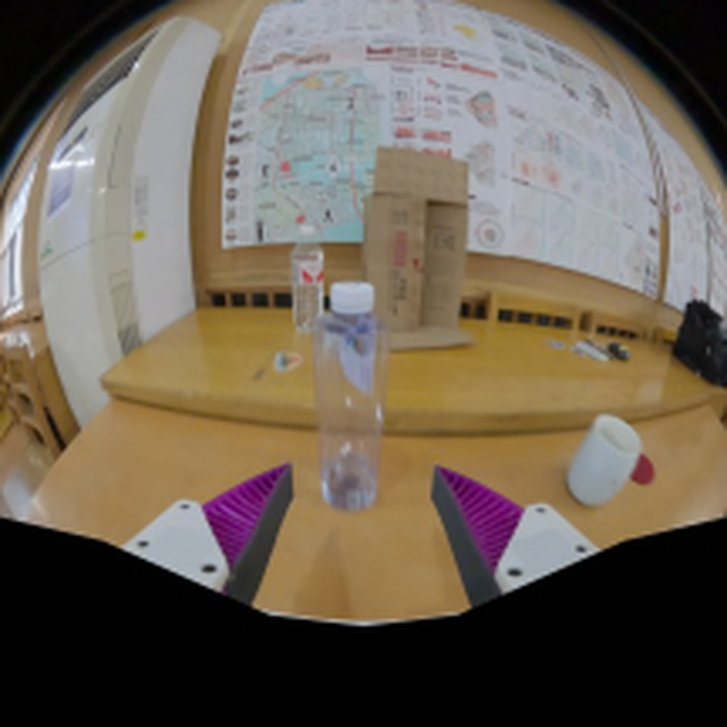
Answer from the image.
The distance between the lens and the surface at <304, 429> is 0.415 metres.
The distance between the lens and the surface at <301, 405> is 0.398 metres.
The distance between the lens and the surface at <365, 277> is 0.630 metres.
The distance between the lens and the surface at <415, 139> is 0.617 metres.
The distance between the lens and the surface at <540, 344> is 0.638 metres.
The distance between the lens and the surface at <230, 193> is 0.695 metres.
